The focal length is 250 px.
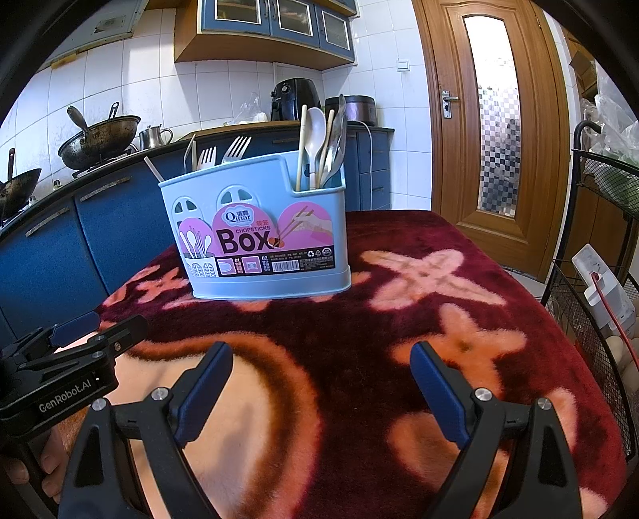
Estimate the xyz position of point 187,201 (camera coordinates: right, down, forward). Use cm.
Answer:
(-13.2, -7.5, 20.9)

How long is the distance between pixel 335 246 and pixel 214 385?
0.171m

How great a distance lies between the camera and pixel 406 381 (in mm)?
139

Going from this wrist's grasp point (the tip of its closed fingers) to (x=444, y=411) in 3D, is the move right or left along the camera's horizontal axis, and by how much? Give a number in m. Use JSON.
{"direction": "right", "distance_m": 0.044}

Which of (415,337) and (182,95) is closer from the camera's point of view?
(415,337)

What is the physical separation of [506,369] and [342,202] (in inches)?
7.61

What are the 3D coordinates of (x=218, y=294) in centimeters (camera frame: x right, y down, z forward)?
(-11.5, 1.9, 26.0)

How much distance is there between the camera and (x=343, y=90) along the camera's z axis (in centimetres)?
137.2

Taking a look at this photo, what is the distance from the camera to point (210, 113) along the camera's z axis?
964mm

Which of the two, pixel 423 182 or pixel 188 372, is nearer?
pixel 188 372

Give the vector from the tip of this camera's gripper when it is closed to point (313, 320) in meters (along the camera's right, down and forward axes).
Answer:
(-0.007, 0.001, 0.076)

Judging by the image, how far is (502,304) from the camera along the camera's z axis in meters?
0.187

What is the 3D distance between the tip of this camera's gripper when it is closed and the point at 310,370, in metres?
0.040

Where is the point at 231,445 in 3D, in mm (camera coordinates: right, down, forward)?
(-51, 96, 109)

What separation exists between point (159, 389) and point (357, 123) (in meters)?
1.415

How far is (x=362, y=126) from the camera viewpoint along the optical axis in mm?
1106

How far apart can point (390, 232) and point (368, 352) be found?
0.255 m

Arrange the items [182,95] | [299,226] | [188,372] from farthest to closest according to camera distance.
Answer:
1. [182,95]
2. [299,226]
3. [188,372]

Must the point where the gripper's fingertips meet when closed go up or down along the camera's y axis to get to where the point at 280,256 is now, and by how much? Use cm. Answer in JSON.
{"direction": "up", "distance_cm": 5.6}

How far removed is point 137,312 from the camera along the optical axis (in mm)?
234

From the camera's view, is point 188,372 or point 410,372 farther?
point 410,372

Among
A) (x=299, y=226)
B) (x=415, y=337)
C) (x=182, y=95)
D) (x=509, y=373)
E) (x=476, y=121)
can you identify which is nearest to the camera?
(x=509, y=373)

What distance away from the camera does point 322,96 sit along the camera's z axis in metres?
1.456

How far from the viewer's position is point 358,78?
124.9cm

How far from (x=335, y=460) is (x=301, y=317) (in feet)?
0.424

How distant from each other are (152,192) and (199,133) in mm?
211

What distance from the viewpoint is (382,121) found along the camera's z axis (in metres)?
1.343
